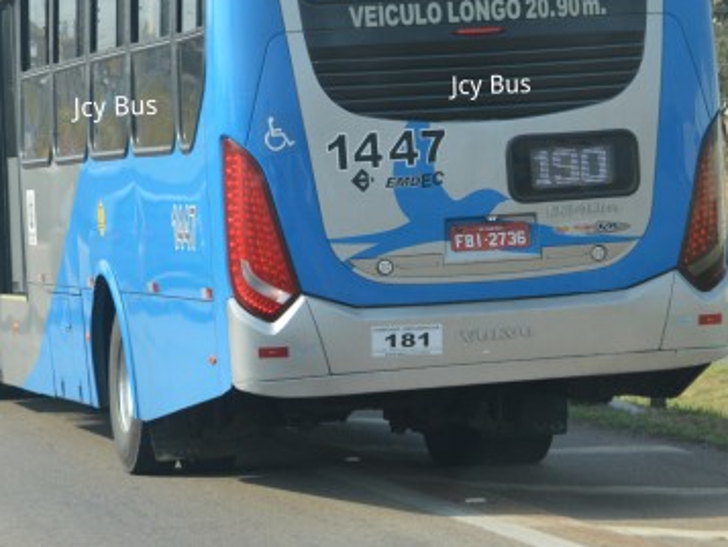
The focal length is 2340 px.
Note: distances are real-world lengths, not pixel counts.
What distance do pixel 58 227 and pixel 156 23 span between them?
2.62 meters

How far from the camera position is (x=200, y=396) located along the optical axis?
12.1 m

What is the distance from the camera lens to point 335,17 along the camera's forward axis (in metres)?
11.6

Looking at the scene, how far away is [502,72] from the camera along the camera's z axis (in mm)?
11826

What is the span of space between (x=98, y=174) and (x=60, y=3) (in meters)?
1.49

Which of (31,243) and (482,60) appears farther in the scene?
(31,243)

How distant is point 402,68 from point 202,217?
127cm

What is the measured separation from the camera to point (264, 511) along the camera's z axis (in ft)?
39.4

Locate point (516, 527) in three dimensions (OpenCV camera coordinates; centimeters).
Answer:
(72, 119, 1099)

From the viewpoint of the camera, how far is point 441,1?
1176 cm

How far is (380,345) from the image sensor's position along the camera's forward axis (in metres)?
11.6

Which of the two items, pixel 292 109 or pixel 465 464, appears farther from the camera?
pixel 465 464

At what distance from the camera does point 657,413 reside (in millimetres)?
16360

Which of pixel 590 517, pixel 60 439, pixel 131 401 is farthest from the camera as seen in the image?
pixel 60 439

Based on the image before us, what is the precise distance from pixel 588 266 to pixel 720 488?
1523 millimetres

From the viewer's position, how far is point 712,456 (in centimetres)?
1395

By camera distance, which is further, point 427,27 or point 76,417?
point 76,417

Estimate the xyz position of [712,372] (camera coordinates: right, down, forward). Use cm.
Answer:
(304, 86, 2037)

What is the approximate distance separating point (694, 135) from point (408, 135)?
155 cm

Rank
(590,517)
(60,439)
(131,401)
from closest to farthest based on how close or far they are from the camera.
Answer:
(590,517)
(131,401)
(60,439)

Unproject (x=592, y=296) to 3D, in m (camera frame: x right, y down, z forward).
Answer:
(1.17, 0.12, 11.92)

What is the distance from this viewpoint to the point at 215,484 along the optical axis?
13.2 metres

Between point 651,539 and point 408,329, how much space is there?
5.76ft
